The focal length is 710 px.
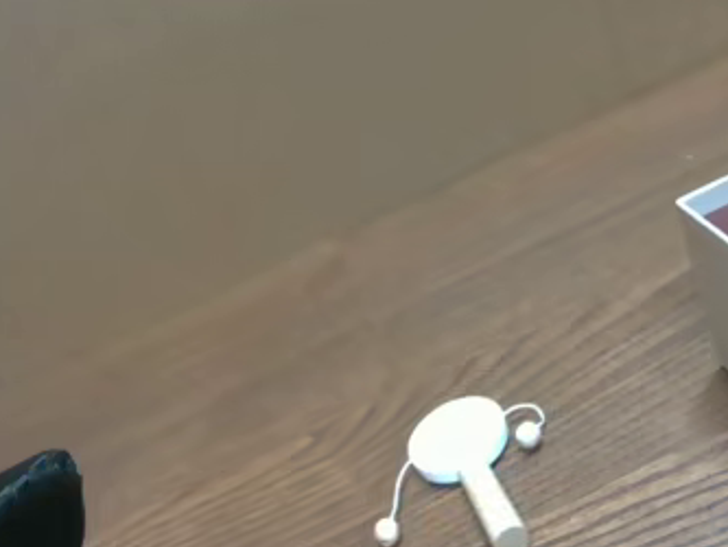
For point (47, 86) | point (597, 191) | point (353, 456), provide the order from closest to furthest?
point (353, 456) < point (597, 191) < point (47, 86)

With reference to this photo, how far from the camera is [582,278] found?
1.363 feet

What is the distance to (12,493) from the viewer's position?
86 mm

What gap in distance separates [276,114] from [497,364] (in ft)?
0.960

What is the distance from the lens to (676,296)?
0.366m

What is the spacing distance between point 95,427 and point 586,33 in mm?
485

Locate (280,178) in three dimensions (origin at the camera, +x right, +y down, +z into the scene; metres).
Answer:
(-0.067, -0.080, 0.598)

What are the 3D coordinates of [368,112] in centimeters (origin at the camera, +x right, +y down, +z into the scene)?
(0.5, -13.2, 57.7)

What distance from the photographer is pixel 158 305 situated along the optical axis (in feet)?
2.110

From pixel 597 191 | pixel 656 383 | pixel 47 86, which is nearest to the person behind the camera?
pixel 656 383

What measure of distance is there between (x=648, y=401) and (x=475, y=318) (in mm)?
134

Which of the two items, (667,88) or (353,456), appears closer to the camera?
(353,456)

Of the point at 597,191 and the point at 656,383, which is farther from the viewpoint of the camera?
the point at 597,191

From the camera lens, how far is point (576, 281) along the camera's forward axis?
41.7 centimetres

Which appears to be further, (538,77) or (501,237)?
(538,77)

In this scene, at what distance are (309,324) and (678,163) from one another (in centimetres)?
28.3

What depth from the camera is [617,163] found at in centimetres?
50.8

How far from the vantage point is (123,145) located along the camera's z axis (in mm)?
575

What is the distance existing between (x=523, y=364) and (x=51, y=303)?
43.4cm

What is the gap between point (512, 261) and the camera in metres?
0.464

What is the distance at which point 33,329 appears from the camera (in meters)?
0.645

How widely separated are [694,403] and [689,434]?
0.057 feet

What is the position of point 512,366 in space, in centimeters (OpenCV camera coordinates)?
(8.1, 5.0, 38.1)
